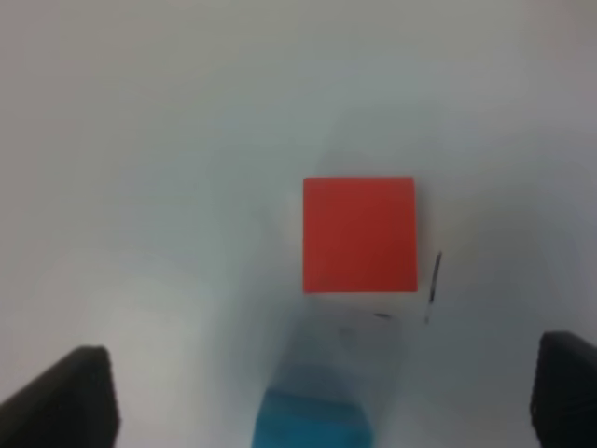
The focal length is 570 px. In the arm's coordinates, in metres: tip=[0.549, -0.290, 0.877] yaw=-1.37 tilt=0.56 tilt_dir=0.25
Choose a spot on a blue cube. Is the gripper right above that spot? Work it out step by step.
Blue cube: pixel (313, 420)
Going straight down, the gripper lands at: (305, 344)
Gap right in the image: about 0.002 m
Gap up in the image: about -0.023 m
Image right, in the arm's axes = (cos(yaw), sin(yaw)) = (cos(-1.37), sin(-1.37)) = (0.199, -0.980)
Image up, in the arm's axes = (-sin(yaw), cos(yaw)) = (0.980, 0.199)
Move = gap right * image right + gap up * image up = 0.002 * (0.199, -0.980) + (-0.023) * (0.980, 0.199) = (-0.022, -0.007) m
Goal = tip + move = (0.549, -0.290) + (-0.022, -0.007) = (0.527, -0.297) m
Length of the move = sqrt((-0.022)^2 + (-0.007)^2) = 0.023 m
Lined up (within 0.02 m)? 0.023 >= 0.02, so no
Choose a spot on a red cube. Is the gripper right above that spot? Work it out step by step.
Red cube: pixel (359, 236)
Going straight down, the gripper lands at: (305, 344)
Gap right in the image: about 0.018 m
Gap up in the image: about 0.038 m
Image right, in the arm's axes = (cos(yaw), sin(yaw)) = (cos(-1.37), sin(-1.37)) = (0.199, -0.980)
Image up, in the arm's axes = (-sin(yaw), cos(yaw)) = (0.980, 0.199)
Move = gap right * image right + gap up * image up = 0.018 * (0.199, -0.980) + 0.038 * (0.980, 0.199) = (0.041, -0.010) m
Goal = tip + move = (0.549, -0.290) + (0.041, -0.010) = (0.590, -0.300) m
Length of the move = sqrt(0.041^2 + (-0.010)^2) = 0.042 m
Lined up (within 0.02 m)? 0.042 >= 0.02, so no
